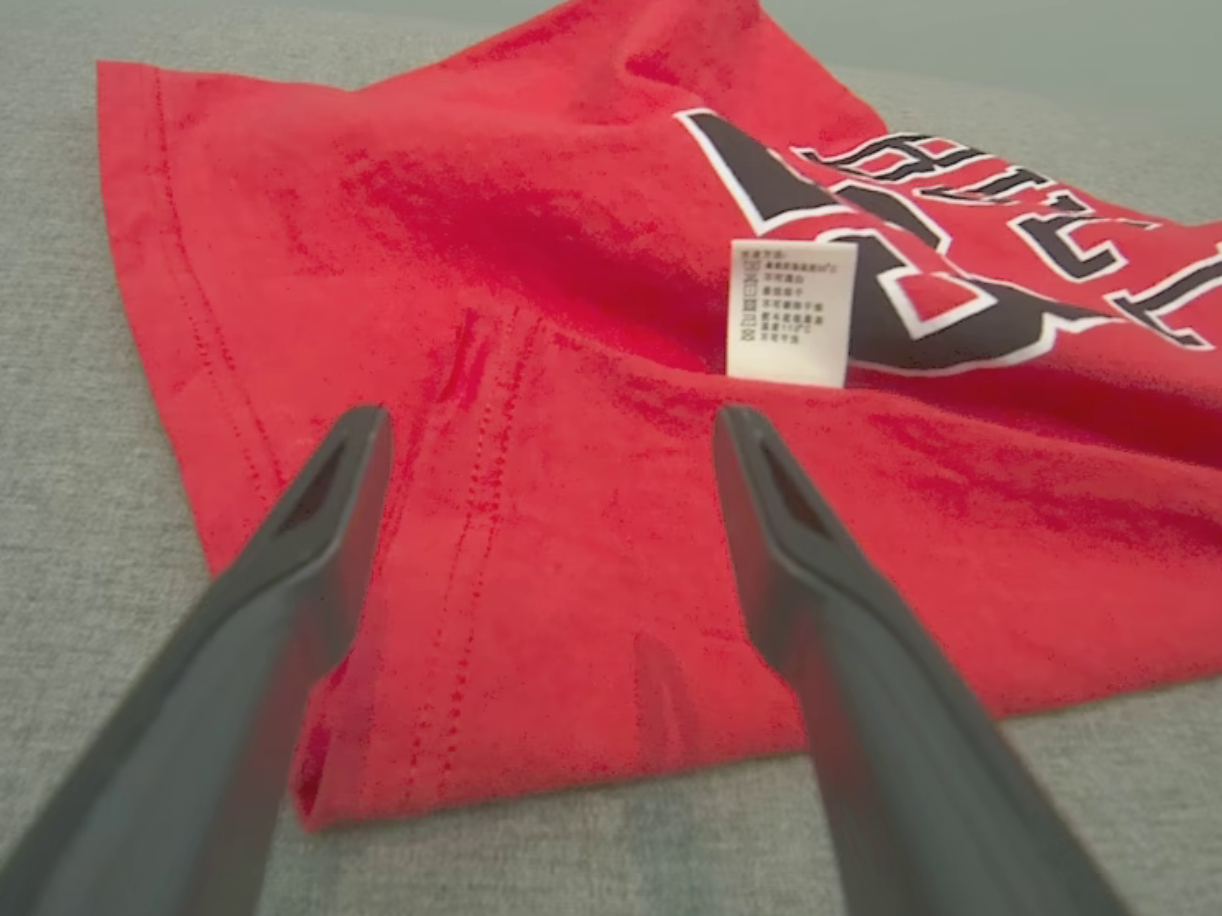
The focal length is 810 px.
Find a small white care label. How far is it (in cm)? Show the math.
Position in the image: (795, 275)
Edge pixels: (785, 380), (794, 242)
Size in pixels = √((794 − 785)² + (380 − 242)²) = 138 px
Physical size ≈ 3.0 cm
Distance = focal length × physical size ÷ size in pixels = 810 × 3.0 ÷ 138 = 17.6 cm
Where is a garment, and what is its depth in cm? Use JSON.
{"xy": [1189, 464], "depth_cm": 16.7}
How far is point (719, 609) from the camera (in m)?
0.147
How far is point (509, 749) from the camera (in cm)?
12.7
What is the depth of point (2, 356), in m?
0.174
